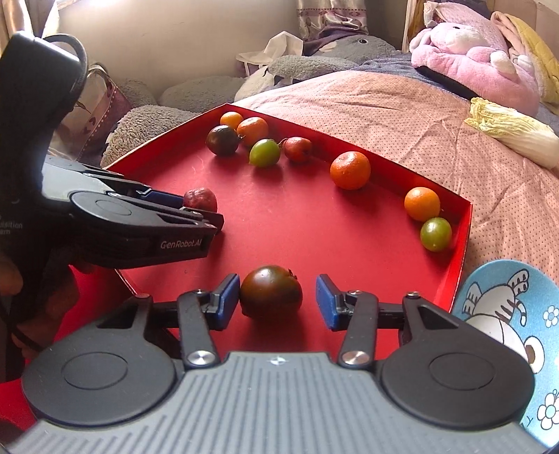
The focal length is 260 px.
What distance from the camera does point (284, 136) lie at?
309 millimetres

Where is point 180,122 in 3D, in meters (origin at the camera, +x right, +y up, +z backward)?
(-0.320, 0.316, -0.777)

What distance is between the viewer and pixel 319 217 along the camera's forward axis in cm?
23.7

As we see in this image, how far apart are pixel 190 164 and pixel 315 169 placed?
14.6cm

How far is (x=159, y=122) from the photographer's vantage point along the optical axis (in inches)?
28.24

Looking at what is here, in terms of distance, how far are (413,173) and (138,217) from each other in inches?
9.36

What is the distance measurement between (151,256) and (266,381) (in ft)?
0.279

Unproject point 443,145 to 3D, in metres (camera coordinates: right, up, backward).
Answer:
(0.242, 0.106, -0.316)

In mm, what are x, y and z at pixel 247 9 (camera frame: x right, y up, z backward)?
(-162, 1112, -1058)

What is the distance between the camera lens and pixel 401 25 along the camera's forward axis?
1358mm

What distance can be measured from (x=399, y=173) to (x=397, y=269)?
0.334ft

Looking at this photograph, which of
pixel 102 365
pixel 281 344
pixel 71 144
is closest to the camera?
pixel 102 365

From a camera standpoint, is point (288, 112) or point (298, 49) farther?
point (298, 49)

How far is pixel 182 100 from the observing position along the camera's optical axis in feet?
3.054

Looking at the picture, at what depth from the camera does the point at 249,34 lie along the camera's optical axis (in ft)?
3.798

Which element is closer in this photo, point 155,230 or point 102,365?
point 102,365

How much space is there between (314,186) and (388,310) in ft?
0.615

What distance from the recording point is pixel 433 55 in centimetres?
45.6

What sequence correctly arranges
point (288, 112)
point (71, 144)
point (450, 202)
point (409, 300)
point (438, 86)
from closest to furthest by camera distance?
point (409, 300), point (450, 202), point (288, 112), point (438, 86), point (71, 144)

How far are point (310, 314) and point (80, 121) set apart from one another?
89.4 centimetres

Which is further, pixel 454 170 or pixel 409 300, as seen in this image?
pixel 454 170

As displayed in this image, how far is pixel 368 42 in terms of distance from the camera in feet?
3.536

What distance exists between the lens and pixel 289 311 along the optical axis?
0.130 m
